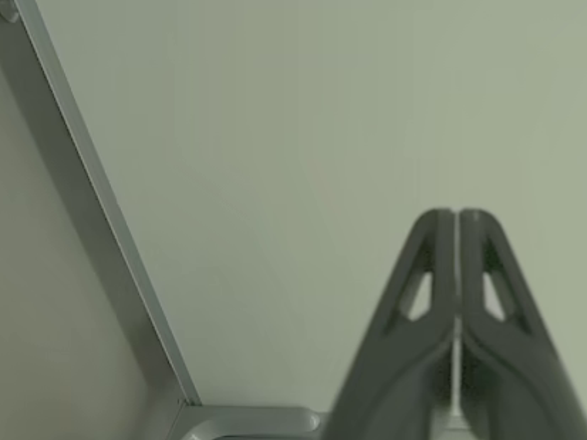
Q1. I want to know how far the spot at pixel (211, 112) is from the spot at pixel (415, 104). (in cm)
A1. 20.1 cm

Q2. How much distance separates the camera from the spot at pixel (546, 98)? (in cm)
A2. 58.8 cm

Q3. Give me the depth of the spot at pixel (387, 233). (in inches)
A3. 28.6 in

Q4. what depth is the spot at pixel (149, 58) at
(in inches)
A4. 26.6 in

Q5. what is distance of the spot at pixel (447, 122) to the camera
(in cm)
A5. 63.1 cm

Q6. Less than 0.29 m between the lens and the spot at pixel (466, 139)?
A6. no

